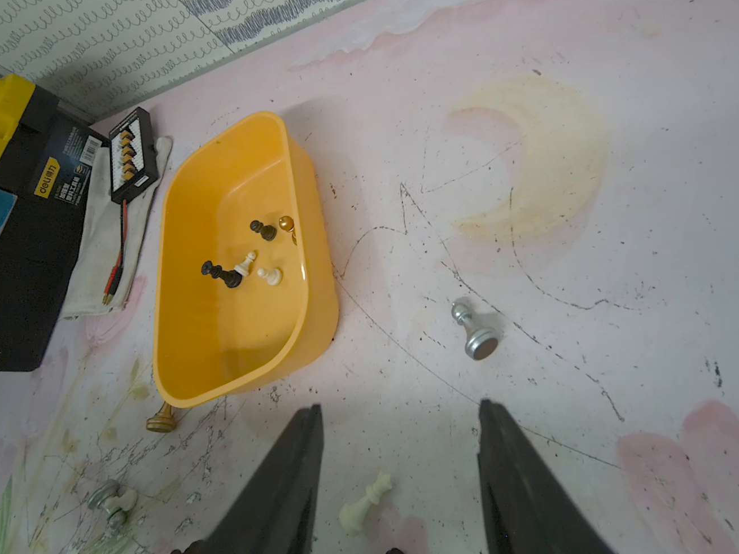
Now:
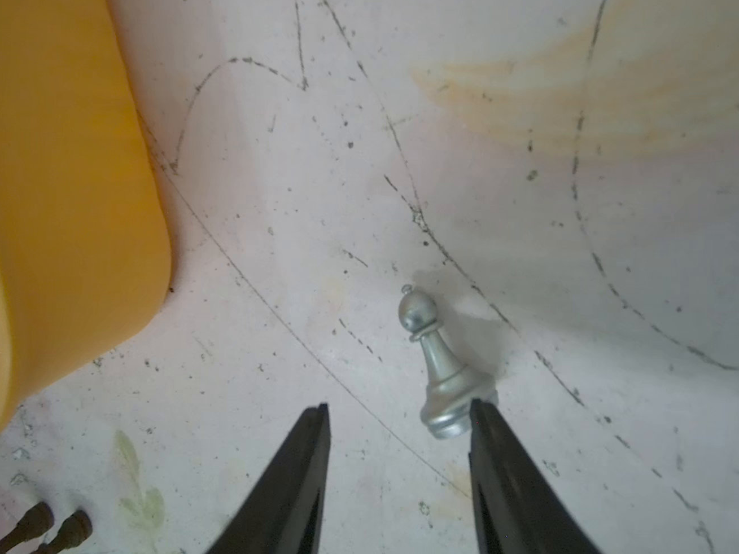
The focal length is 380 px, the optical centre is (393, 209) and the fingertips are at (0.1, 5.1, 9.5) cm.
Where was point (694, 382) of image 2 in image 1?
[577, 318]
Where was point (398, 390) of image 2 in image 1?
[455, 362]
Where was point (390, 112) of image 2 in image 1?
[441, 237]
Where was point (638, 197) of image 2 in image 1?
[537, 250]
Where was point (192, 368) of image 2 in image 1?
[340, 385]
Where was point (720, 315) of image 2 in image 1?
[577, 288]
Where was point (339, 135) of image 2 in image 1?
[421, 249]
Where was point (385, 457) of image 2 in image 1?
[451, 405]
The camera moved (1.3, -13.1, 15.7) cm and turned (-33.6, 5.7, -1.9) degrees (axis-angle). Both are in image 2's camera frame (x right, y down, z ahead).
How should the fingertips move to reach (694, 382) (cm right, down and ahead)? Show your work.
Match in image 1: (577, 318)
Lens distortion: small
With the camera's turn undone = (577, 318) rotated by (33.6, -5.7, 1.9) degrees = (532, 94)
Shift in y = 94 − 382 = -288 px
Pixels from centre = 94 − 209 = -115 px
Depth = (focal length × move down − pixels from centre × move ahead) / shift = (380 × (-13.1) − (-115) × 15.7) / (-288) = (-4978 − (-1805.5)) / (-288) = -3172.5 / (-288) = 11.0 cm
Right of the camera ≈ 8.7 cm
Down from the camera ≈ 4.7 cm
Offset = (right, down, depth) − fingertips = (8.7, 4.7, 11.0) − (0.1, 5.1, 9.5) = (8.6, -0.4, 1.5) cm
Between the fingers? no
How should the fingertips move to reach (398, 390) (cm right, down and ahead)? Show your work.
Match in image 1: (455, 362)
Lens distortion: small
With the camera's turn undone = (455, 362) rotated by (33.6, -5.7, 1.9) degrees = (412, 131)
Shift in y = 131 − 390 = -259 px
Pixels from centre = 131 − 209 = -78 px
Depth = (focal length × move down − pixels from centre × move ahead) / shift = (380 × (-13.1) − (-78) × 15.7) / (-259) = (-4978 − (-1224.6)) / (-259) = -3753.4 / (-259) = 14.5 cm
Right of the camera ≈ 0.2 cm
Down from the camera ≈ 6.4 cm
Offset = (right, down, depth) − fingertips = (0.2, 6.4, 14.5) − (0.1, 5.1, 9.5) = (0.1, 1.3, 5.0) cm
Between the fingers? no
